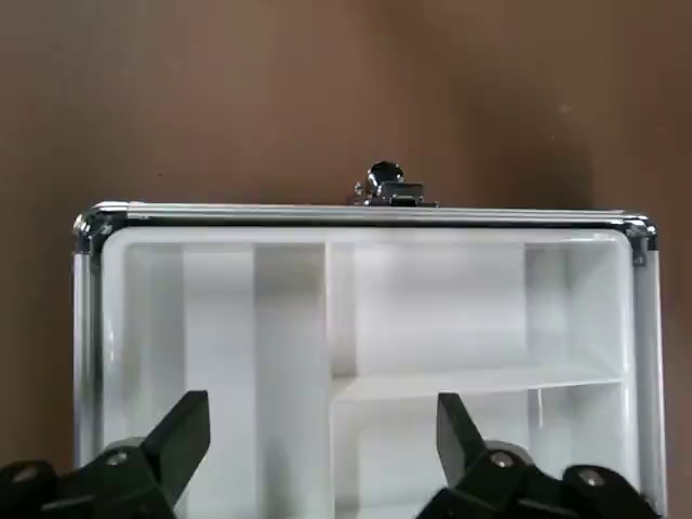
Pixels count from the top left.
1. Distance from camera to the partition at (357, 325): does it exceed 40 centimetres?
No
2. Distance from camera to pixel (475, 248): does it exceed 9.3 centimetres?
Yes
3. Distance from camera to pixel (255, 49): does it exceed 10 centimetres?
Yes
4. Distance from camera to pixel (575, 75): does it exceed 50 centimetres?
No
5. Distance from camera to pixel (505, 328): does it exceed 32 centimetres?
No
